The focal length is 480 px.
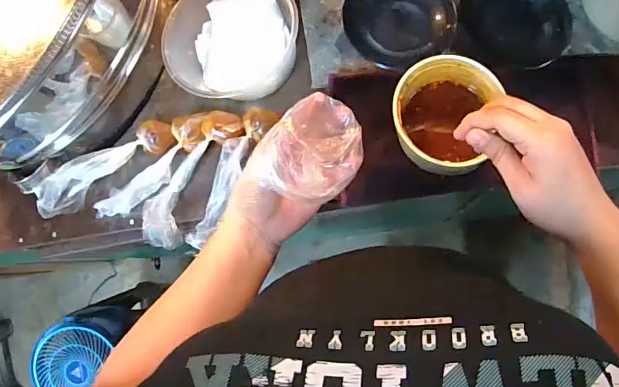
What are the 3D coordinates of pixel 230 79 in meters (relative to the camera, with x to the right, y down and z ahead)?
(-0.087, -0.129, 0.519)

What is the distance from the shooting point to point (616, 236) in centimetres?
28.5

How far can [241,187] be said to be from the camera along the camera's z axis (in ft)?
1.369

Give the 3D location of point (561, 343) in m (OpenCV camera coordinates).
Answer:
(0.126, 0.071, 0.204)

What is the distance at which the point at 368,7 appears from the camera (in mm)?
478

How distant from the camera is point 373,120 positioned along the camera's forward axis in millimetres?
513

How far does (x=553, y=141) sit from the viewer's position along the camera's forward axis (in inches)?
11.50

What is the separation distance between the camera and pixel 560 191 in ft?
0.950

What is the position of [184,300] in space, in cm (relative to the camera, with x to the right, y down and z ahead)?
(-10.8, 9.1, 39.4)

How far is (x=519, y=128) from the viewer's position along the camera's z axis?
305 mm

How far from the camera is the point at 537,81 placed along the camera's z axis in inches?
18.68

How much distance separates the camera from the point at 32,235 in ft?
1.885
